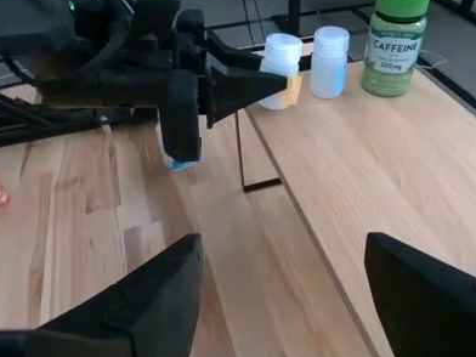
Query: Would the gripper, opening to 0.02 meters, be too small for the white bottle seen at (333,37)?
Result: yes
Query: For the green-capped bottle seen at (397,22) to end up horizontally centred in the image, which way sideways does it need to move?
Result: left
